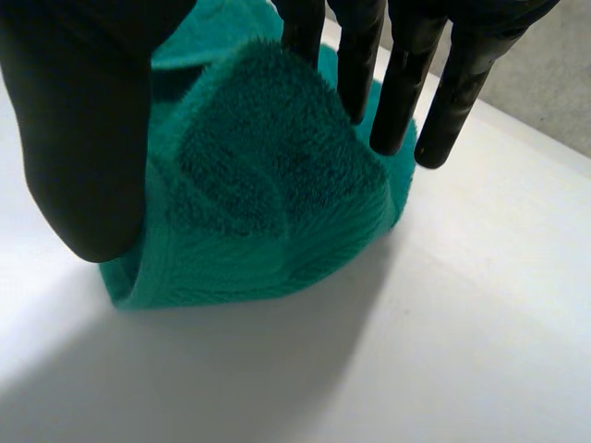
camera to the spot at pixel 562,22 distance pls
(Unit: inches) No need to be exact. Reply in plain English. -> Measured from the camera, the spot at pixel 562,22 is 21 in away.
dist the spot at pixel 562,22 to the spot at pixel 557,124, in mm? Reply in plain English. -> The vector from the spot at pixel 562,22 to the spot at pixel 557,124 has a length of 151 mm.
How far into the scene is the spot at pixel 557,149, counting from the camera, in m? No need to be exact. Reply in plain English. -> Measured from the camera, the spot at pixel 557,149 is 0.55 m away.
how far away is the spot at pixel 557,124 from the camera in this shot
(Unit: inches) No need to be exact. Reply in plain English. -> Relative to the camera, the spot at pixel 557,124 sits at a depth of 23 in.
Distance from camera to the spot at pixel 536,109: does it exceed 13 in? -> yes
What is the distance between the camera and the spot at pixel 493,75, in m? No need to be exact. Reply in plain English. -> Measured from the camera, the spot at pixel 493,75 is 0.60 m away.
